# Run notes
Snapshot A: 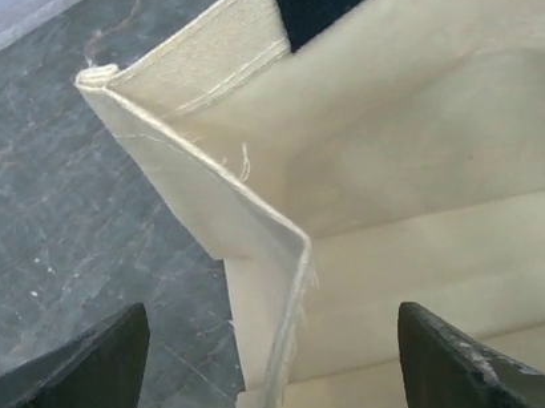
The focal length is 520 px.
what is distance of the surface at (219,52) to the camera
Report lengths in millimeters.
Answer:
From the look of it, the surface at (219,52) is 153 millimetres from the camera.
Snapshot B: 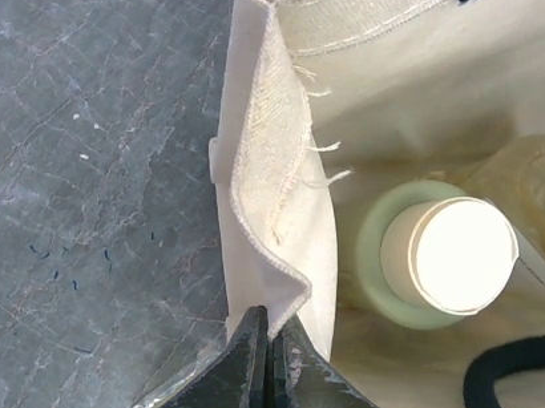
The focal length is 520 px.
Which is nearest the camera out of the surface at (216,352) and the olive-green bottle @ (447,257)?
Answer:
For the surface at (216,352) versus the olive-green bottle @ (447,257), closer to the camera is the olive-green bottle @ (447,257).
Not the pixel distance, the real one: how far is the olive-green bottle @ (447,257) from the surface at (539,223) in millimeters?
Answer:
The olive-green bottle @ (447,257) and the surface at (539,223) are 57 millimetres apart.
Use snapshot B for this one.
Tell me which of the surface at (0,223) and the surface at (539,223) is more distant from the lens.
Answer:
Between the surface at (0,223) and the surface at (539,223), the greater distance from the camera belongs to the surface at (0,223).
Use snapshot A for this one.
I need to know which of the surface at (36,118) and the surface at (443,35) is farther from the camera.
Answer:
Of the surface at (36,118) and the surface at (443,35), the one farther from the camera is the surface at (36,118).
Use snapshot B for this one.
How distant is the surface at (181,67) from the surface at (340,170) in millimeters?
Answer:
The surface at (181,67) lies at a distance from the surface at (340,170) of about 126 millimetres.
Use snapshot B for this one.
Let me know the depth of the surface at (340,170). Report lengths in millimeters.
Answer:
The range from the camera to the surface at (340,170) is 340 millimetres.
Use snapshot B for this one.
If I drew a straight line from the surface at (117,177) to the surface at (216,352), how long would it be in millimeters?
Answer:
The direct distance between the surface at (117,177) and the surface at (216,352) works out to 132 millimetres.
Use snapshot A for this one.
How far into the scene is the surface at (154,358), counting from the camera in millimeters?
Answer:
The depth of the surface at (154,358) is 364 millimetres.
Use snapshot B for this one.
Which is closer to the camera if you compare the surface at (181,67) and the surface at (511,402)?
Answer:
Between the surface at (511,402) and the surface at (181,67), the nearer to the camera turns out to be the surface at (511,402).
